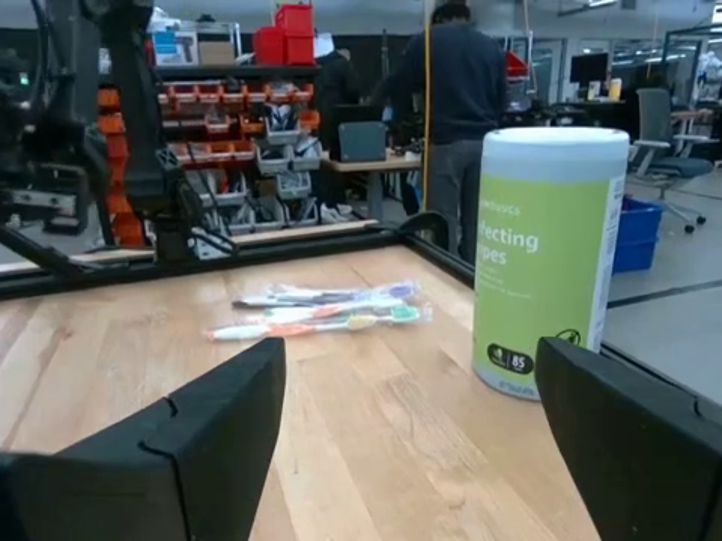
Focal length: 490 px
<question>Relative to the hand, does the green-and-white wipes canister at 552,167 fall on the left or right?</question>
<answer>Right, judging by the image.</answer>
<question>How far forward is the green-and-white wipes canister at 552,167, measured from the fingertips along where the gripper points?</question>
<answer>Looks like 24.4 cm.</answer>
